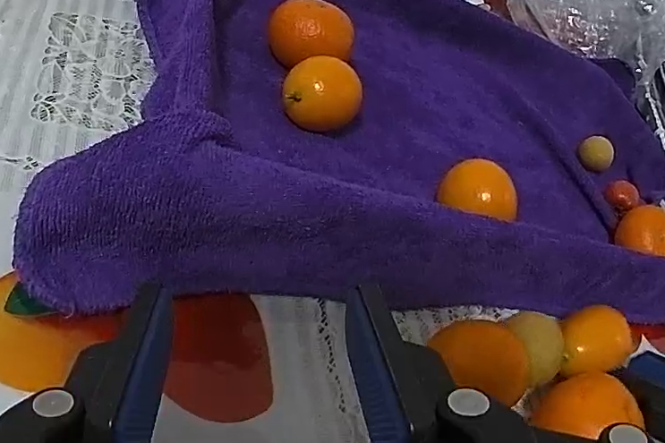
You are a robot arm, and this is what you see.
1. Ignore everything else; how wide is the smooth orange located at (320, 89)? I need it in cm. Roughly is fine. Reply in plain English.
Measured across, the smooth orange located at (320, 89) comes to 3 cm.
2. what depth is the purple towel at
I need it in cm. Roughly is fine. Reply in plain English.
The distance between the lens and the purple towel is 14 cm.
